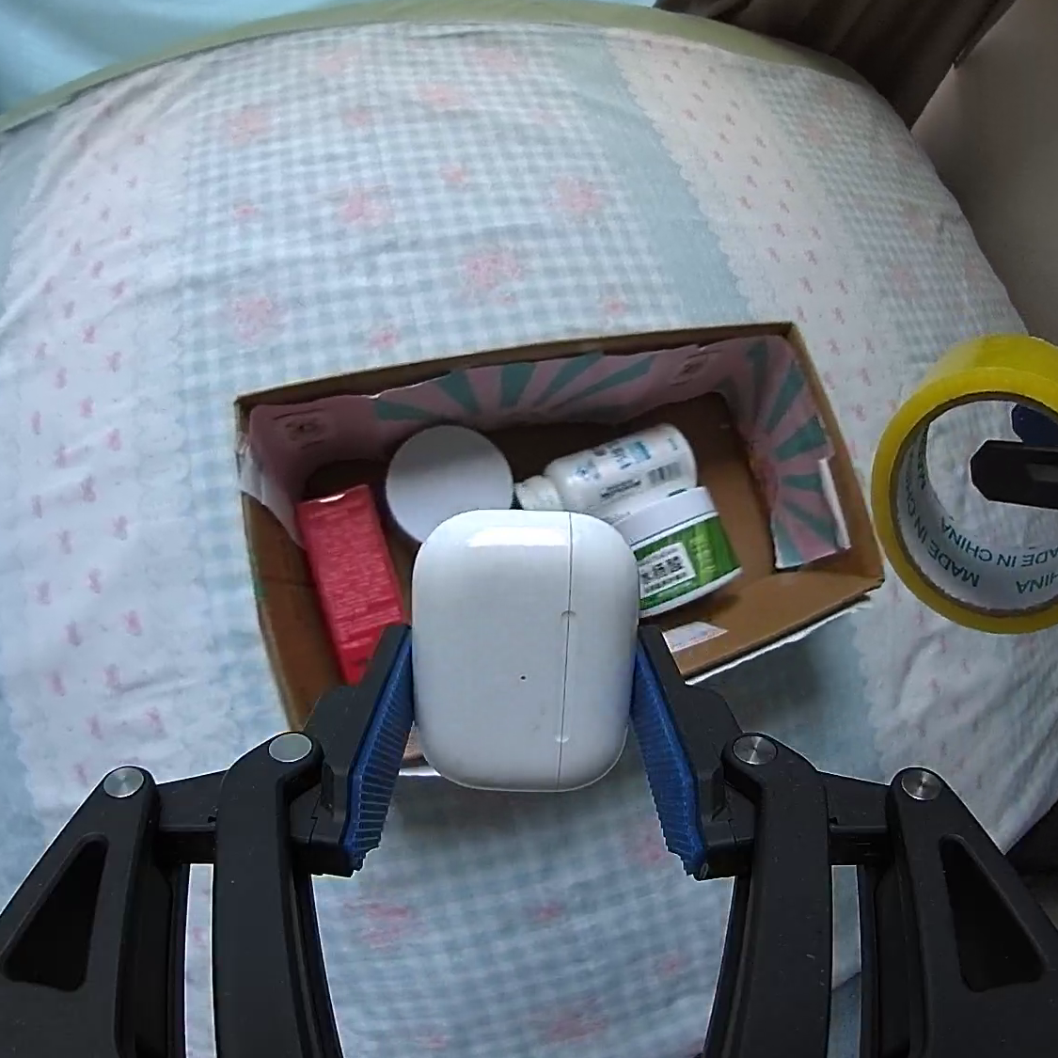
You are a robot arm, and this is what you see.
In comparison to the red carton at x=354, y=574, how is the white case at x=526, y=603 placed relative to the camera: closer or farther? closer
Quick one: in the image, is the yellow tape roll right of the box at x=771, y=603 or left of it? right
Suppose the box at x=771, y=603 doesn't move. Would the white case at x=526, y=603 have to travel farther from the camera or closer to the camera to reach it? farther
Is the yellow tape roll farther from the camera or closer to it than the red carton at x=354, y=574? closer
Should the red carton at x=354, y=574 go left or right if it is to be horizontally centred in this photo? right
